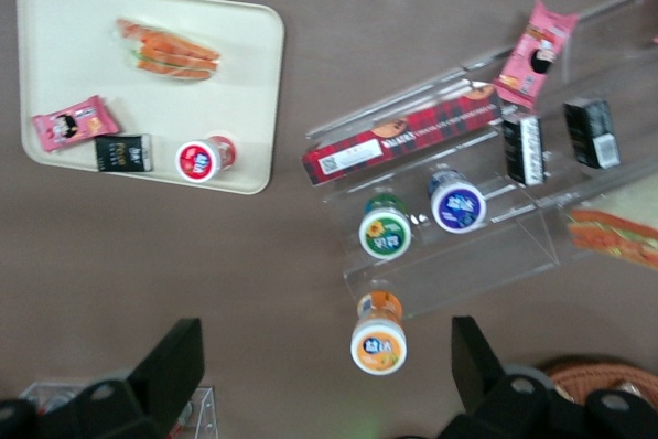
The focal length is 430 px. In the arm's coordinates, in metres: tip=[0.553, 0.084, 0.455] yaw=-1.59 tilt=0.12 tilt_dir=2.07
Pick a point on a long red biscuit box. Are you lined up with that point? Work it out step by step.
Long red biscuit box: pixel (403, 132)
Spot straight below the gripper: (381, 163)
Offset right in the picture ≈ 0.026 m
Offset up in the picture ≈ 0.036 m
Picture right, in the arm's axes = (cos(yaw), sin(yaw)) = (cos(-1.59), sin(-1.59)) = (-0.019, -1.000)
Picture up, in the arm's axes = (-sin(yaw), cos(yaw)) = (1.000, -0.019)
Move = offset right × picture right + offset up × picture up = 0.026 × (-0.019, -1.000) + 0.036 × (1.000, -0.019) = (0.036, -0.027) m
New position = tip + move = (0.553, 0.084) + (0.036, -0.027) = (0.589, 0.057) m
Distance to move = √(0.036² + (-0.027)²) = 0.045 m
Lined up (within 0.02 m)? 0.045 ≥ 0.02, so no
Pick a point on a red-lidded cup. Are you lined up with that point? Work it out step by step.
Red-lidded cup: pixel (200, 159)
Spot straight below the gripper: (381, 163)
Offset right in the picture ≈ -0.234 m
Offset up in the picture ≈ 0.004 m
Picture right, in the arm's axes = (cos(yaw), sin(yaw)) = (cos(-1.59), sin(-1.59)) = (-0.019, -1.000)
Picture up, in the arm's axes = (-sin(yaw), cos(yaw)) = (1.000, -0.019)
Move = offset right × picture right + offset up × picture up = -0.234 × (-0.019, -1.000) + 0.004 × (1.000, -0.019) = (0.008, 0.234) m
New position = tip + move = (0.553, 0.084) + (0.008, 0.234) = (0.561, 0.318) m
Distance to move = √(0.008² + 0.234²) = 0.234 m
Lined up (within 0.02 m)? 0.234 ≥ 0.02, so no
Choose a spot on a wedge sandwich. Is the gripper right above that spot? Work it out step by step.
Wedge sandwich: pixel (644, 221)
Spot straight below the gripper: (381, 163)
Offset right in the picture ≈ 0.240 m
Offset up in the picture ≈ -0.035 m
Picture right, in the arm's axes = (cos(yaw), sin(yaw)) = (cos(-1.59), sin(-1.59)) = (-0.019, -1.000)
Picture up, in the arm's axes = (-sin(yaw), cos(yaw)) = (1.000, -0.019)
Move = offset right × picture right + offset up × picture up = 0.240 × (-0.019, -1.000) + (-0.035) × (1.000, -0.019) = (-0.040, -0.239) m
New position = tip + move = (0.553, 0.084) + (-0.040, -0.239) = (0.513, -0.155) m
Distance to move = √((-0.040)² + (-0.239)²) = 0.242 m
Lined up (within 0.02 m)? 0.242 ≥ 0.02, so no
